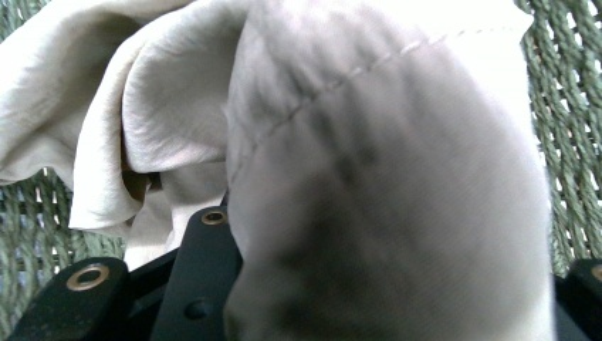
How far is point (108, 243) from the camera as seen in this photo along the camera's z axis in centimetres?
15.4

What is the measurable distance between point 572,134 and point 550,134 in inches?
0.48

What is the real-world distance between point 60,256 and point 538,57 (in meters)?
0.29

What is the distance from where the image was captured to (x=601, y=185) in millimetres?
180

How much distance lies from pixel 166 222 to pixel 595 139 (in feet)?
0.80

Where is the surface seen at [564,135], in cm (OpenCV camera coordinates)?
(15.8, -2.1, 18.4)

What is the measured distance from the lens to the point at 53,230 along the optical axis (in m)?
0.15

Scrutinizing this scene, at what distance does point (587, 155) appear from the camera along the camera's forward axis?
0.18 meters

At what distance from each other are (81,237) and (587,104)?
294 mm

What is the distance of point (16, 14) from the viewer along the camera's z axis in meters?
0.16

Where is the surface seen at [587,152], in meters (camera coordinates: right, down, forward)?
(0.170, -0.011, 0.182)

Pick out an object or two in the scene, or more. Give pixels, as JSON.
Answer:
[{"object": "cloth", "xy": [355, 176]}]

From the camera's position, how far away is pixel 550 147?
18.4cm

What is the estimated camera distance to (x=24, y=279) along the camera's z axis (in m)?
0.15

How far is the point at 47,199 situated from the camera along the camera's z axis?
0.15 metres
